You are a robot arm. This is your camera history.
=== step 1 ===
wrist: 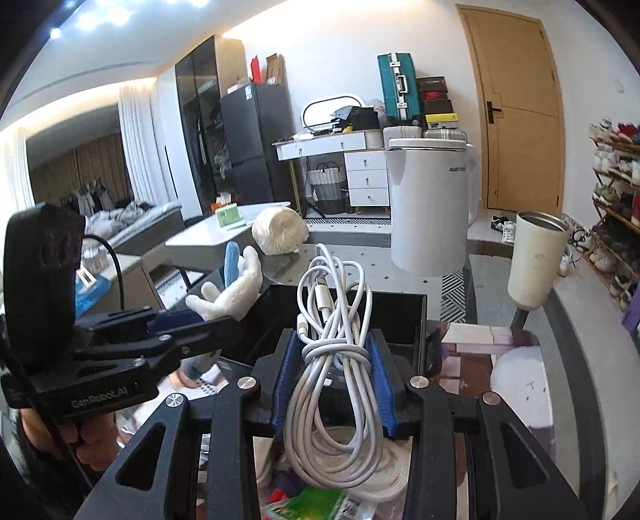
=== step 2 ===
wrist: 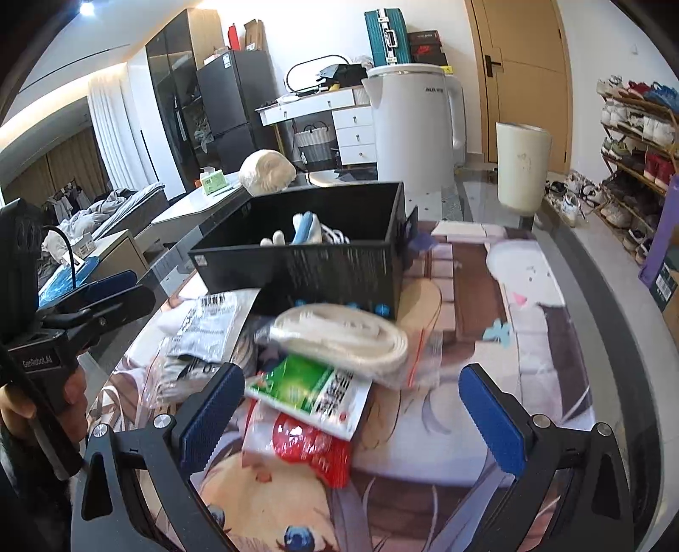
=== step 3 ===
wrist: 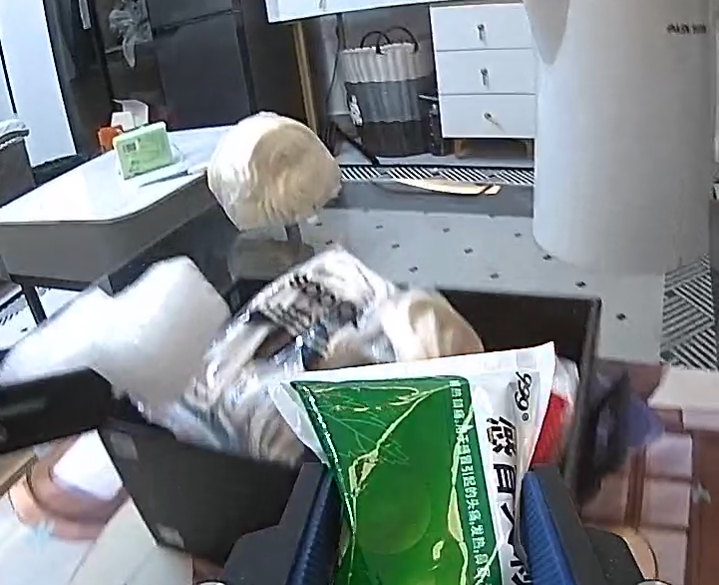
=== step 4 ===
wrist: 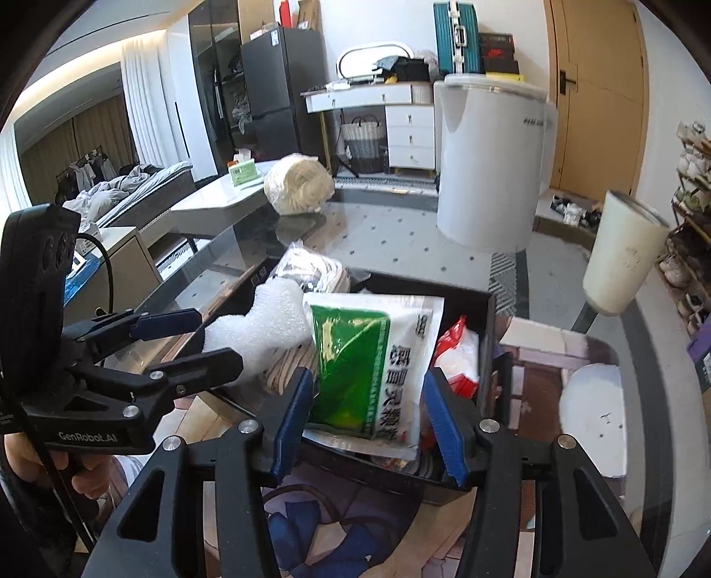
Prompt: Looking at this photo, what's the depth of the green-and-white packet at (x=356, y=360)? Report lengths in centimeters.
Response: 12.5 centimeters

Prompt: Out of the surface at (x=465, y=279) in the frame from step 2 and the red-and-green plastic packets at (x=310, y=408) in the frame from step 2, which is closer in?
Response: the red-and-green plastic packets at (x=310, y=408) in the frame from step 2

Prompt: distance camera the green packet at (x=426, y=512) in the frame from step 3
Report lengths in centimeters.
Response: 11.2 centimeters

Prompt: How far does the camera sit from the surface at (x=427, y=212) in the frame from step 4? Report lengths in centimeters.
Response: 42.9 centimeters

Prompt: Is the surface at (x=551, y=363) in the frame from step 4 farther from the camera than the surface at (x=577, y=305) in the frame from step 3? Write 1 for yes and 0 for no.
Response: 0

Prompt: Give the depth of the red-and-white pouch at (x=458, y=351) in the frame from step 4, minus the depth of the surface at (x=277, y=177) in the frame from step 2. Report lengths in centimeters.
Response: -37.2 centimeters

